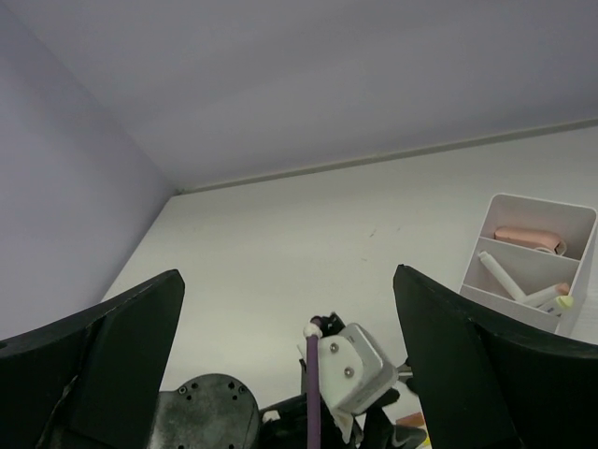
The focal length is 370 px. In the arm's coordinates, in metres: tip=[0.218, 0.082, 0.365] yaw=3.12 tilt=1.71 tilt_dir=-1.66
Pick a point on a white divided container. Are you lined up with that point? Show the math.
White divided container: pixel (536, 270)
Going straight down, the gripper lands at: (370, 382)
Gap right in the picture ~ 0.148 m
Gap up in the picture ~ 0.148 m
Picture right, in the arm's axes = (cos(yaw), sin(yaw)) = (cos(3.12), sin(3.12)) = (-1.000, 0.022)
Picture up, in the arm's axes = (-sin(yaw), cos(yaw)) = (-0.022, -1.000)
Move = gap right * picture right + gap up * picture up = 0.148 * (-1.000, 0.022) + 0.148 * (-0.022, -1.000) = (-0.151, -0.145) m
Target = tip + move = (0.218, 0.082) + (-0.151, -0.145) = (0.067, -0.063) m
Distance to move = sqrt((-0.151)**2 + (-0.145)**2) = 0.209 m
Lined up (within 0.02 m)? 0.209 >= 0.02, so no
